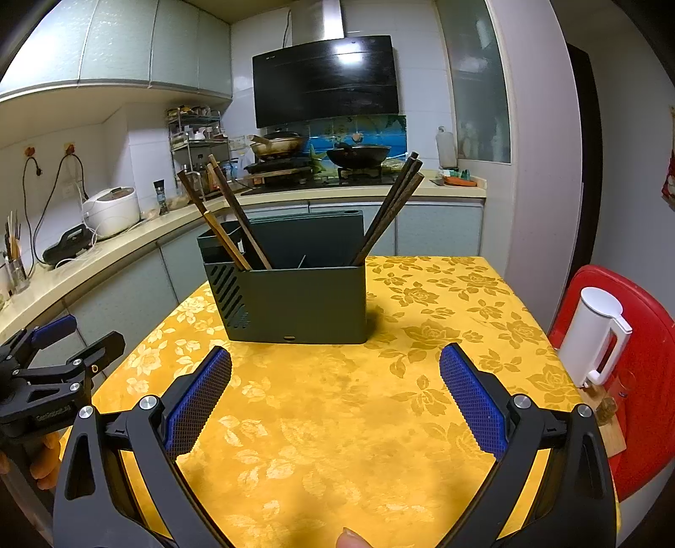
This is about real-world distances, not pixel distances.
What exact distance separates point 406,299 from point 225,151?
1.643 meters

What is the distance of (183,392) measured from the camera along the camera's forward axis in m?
0.074

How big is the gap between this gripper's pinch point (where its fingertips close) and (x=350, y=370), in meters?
0.187

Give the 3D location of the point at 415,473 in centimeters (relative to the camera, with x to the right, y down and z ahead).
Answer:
(7.0, 17.0, 16.9)

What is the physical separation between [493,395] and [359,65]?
1576 millimetres

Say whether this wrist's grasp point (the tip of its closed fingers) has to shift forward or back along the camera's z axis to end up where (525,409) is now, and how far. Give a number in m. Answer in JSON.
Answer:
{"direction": "back", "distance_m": 0.071}

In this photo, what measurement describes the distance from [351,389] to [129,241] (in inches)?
31.75

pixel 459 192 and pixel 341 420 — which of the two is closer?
pixel 341 420

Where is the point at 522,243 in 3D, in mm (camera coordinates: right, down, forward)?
(627, -113, 704)

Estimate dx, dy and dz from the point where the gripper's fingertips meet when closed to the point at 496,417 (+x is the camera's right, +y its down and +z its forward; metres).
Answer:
(0.049, 0.008, -0.069)

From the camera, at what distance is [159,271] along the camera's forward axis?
0.783 m

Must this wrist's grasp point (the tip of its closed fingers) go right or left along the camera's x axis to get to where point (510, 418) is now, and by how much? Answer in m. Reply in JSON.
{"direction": "right", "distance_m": 0.055}

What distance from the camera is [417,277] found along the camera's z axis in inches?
19.61

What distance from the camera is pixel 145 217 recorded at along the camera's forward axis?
1007 mm

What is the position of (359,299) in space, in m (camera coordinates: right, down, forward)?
(0.029, 0.027, 0.310)

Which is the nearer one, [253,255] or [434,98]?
[253,255]

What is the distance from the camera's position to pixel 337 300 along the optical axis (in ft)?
1.026

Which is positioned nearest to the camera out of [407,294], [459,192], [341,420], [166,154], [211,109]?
[341,420]

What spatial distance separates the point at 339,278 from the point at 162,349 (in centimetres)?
31.2

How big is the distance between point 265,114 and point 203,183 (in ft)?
1.789

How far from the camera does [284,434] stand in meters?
0.221

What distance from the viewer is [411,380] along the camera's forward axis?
274 mm

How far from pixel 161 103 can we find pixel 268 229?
4.649ft

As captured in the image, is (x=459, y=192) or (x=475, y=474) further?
(x=459, y=192)

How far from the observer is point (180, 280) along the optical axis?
2.944 feet

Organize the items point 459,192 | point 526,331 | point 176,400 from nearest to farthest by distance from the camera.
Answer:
point 176,400
point 526,331
point 459,192

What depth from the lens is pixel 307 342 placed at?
349mm
